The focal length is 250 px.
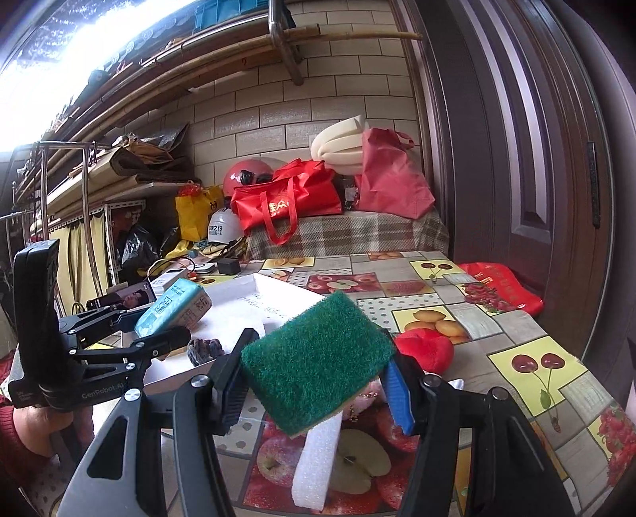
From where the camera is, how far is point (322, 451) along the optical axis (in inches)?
4.72

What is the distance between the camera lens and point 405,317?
14.73 inches

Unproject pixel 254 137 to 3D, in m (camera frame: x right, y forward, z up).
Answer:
(-0.310, 1.111, 0.685)

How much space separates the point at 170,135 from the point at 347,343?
144.4cm

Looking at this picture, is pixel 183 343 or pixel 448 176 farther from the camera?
pixel 448 176

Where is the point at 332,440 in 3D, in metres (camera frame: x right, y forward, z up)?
(0.011, 0.127, -0.107)

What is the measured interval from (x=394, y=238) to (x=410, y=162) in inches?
11.15

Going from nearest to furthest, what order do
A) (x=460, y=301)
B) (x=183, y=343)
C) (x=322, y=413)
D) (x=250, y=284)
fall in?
(x=322, y=413)
(x=183, y=343)
(x=460, y=301)
(x=250, y=284)

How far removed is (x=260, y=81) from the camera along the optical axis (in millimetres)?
1014

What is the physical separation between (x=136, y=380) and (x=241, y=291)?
39.8 cm

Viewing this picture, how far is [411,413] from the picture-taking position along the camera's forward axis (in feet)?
0.202

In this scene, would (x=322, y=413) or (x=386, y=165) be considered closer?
(x=322, y=413)

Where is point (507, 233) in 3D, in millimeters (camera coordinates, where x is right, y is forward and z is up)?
(661, 645, 126)

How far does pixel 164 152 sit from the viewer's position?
37.47 inches

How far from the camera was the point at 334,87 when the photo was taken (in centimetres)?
99.2

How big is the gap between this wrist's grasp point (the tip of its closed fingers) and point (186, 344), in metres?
0.122

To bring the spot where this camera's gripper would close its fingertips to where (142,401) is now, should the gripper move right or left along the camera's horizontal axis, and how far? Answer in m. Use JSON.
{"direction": "left", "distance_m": 0.058}

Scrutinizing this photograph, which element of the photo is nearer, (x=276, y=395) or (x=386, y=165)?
(x=276, y=395)

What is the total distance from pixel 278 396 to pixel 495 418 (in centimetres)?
7.9

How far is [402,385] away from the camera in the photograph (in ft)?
0.237

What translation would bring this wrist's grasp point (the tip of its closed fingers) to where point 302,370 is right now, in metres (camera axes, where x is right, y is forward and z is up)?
(-0.006, -0.039, -0.003)

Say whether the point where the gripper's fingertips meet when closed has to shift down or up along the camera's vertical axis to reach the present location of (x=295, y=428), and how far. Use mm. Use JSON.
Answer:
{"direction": "down", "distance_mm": 26}

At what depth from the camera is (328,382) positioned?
0.088 meters

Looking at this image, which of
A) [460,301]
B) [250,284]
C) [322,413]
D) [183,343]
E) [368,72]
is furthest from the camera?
[368,72]

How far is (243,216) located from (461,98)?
37.75 inches

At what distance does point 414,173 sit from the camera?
748 millimetres

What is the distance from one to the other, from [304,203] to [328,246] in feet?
0.578
